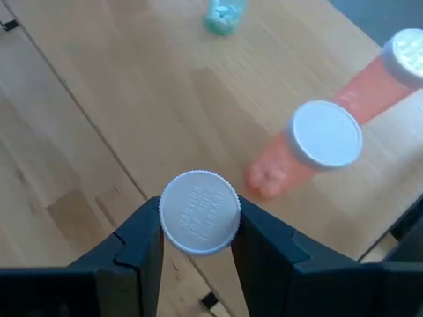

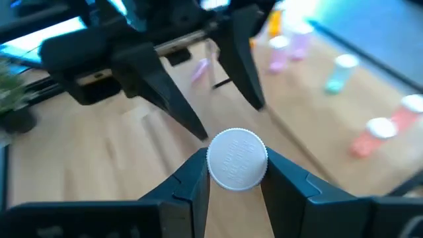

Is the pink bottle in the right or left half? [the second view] right
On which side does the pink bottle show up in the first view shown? right
